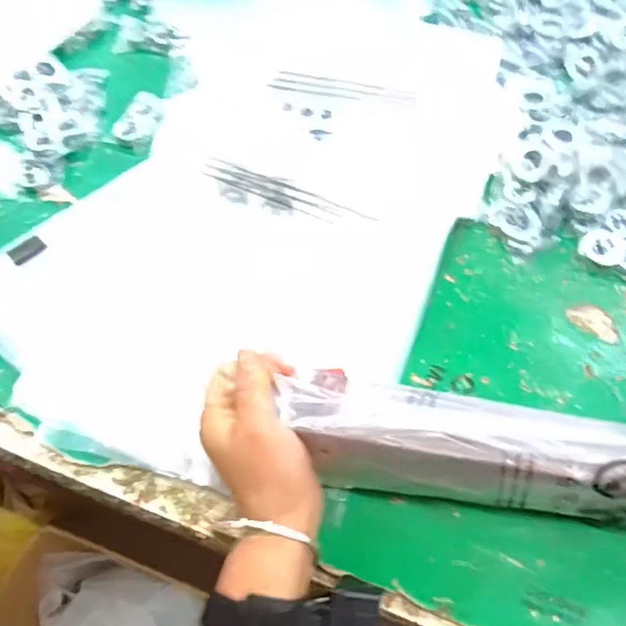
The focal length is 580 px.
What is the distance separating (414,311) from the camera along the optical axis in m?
0.48

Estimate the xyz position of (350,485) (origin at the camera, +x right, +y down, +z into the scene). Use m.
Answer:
(0.030, 0.128, 0.409)

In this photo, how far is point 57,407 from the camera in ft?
1.61

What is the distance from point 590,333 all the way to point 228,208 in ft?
1.12

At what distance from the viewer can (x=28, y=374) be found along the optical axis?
1.664ft

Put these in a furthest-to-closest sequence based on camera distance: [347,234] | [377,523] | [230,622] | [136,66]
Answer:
[136,66] → [347,234] → [377,523] → [230,622]

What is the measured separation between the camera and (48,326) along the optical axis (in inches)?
21.05

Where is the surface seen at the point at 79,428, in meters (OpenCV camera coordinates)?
(-0.176, 0.095, 0.480)

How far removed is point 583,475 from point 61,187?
556 mm

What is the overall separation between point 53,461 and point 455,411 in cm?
31.2

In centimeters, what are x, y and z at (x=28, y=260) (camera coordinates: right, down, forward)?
(-24.6, -3.9, 58.0)

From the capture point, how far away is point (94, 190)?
630 millimetres

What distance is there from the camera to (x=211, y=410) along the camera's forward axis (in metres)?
0.37

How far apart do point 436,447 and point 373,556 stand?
0.345 feet

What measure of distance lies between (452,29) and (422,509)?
0.53 meters

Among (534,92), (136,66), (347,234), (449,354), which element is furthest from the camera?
(136,66)

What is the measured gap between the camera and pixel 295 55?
2.191 feet

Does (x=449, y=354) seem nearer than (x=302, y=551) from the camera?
No

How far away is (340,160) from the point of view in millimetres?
569

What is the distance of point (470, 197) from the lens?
53.5cm

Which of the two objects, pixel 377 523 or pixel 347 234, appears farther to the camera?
pixel 347 234

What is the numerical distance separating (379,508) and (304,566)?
8.4cm

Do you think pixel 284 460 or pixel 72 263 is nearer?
pixel 284 460
